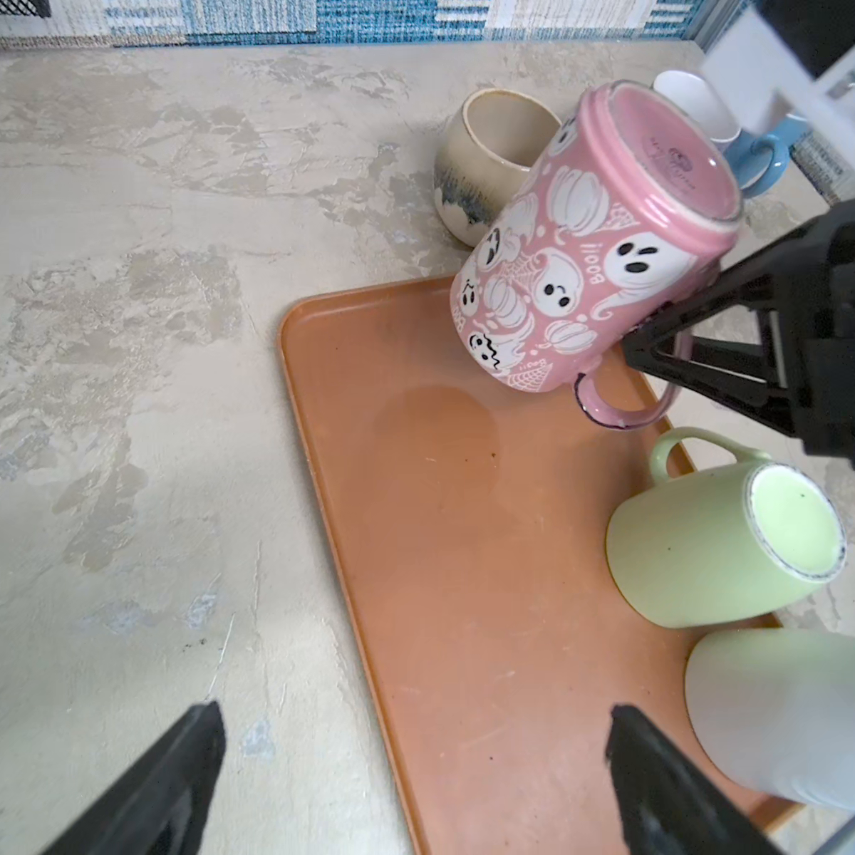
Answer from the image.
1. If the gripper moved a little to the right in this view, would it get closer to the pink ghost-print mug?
yes
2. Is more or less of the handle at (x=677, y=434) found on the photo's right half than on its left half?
more
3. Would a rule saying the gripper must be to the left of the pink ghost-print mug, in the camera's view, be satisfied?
yes
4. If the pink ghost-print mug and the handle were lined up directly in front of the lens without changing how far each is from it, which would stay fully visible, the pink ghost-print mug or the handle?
the pink ghost-print mug
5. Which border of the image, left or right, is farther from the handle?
left
